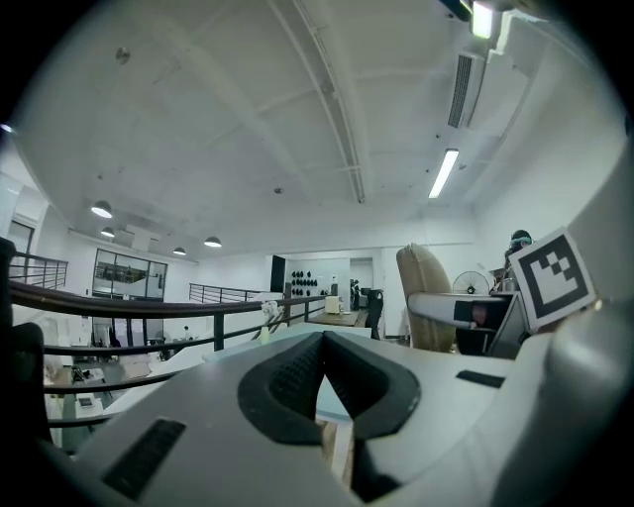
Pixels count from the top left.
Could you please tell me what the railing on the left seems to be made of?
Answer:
It appears to be dark-painted metal.
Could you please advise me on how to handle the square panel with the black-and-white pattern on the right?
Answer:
Please hold it by its edges so that the printed pattern stays clean, unbent and uncovered.
Work out how far the point at column 322, row 181 is from the camera's viewpoint. In feet, please.
Answer:
The z-distance from the camera to the point at column 322, row 181 is 11.3 feet.
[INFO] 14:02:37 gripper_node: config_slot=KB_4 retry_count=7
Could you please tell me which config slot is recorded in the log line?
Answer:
The config slot is KB_4.
camera to the point at column 366, row 257 longer than camera to the table near column 300, row 328?
Answer:
yep
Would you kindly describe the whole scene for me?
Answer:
This is a wide, fisheye view of a bright, white-walled indoor space with a high ceiling, seen from behind a pair of dark gripper fingers. A curved railing on the left overlooks a lower area, while a beige high-backed chair, a fan and a patterned square panel are on the right. Several dome-shaped lamps hang on the left, and a long light is lit overhead on the right.
